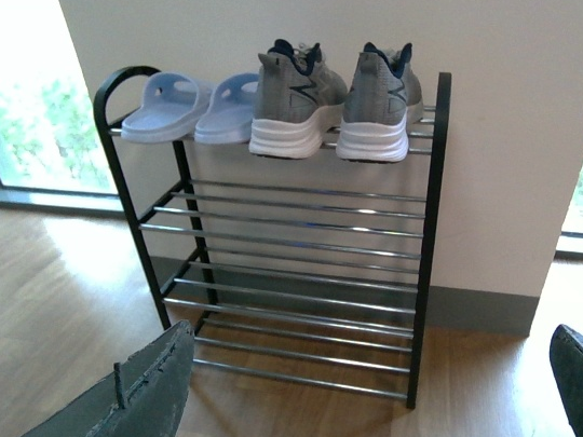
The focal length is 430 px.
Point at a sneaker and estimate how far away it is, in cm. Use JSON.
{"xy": [299, 98], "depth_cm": 51.5}
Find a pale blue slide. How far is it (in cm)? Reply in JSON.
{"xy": [225, 123], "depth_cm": 56.1}
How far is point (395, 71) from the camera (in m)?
0.489
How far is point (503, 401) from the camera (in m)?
0.803
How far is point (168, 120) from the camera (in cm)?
59.1
